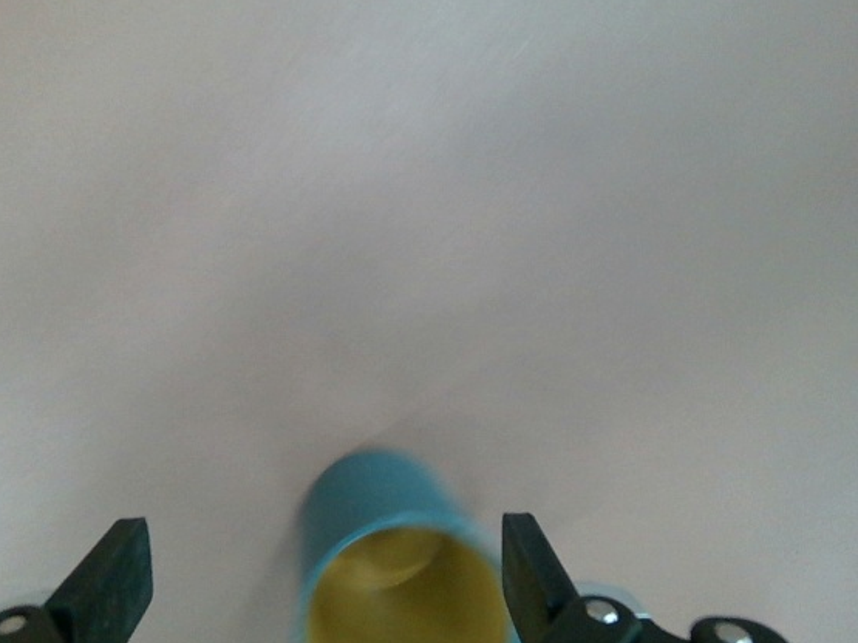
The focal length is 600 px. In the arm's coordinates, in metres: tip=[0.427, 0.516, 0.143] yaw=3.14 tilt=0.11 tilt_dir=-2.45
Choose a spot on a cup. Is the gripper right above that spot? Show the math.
Cup: at (402, 600)
Spot straight below the gripper: (320, 412)
Offset right in the picture ~ 0.037 m
Offset up in the picture ~ -0.091 m
Picture right, in the arm's axes = (cos(yaw), sin(yaw)) = (cos(3.14), sin(3.14)) = (-1.000, 0.002)
Picture up, in the arm's axes = (-sin(yaw), cos(yaw)) = (-0.002, -1.000)
Move = offset right * picture right + offset up * picture up = 0.037 * (-1.000, 0.002) + (-0.091) * (-0.002, -1.000) = (-0.037, 0.091) m
Goal = tip + move = (0.427, 0.516) + (-0.037, 0.091) = (0.390, 0.607) m
Length of the move = sqrt((-0.037)**2 + 0.091**2) = 0.098 m
Lined up (within 0.02 m)? 0.098 >= 0.02, so no
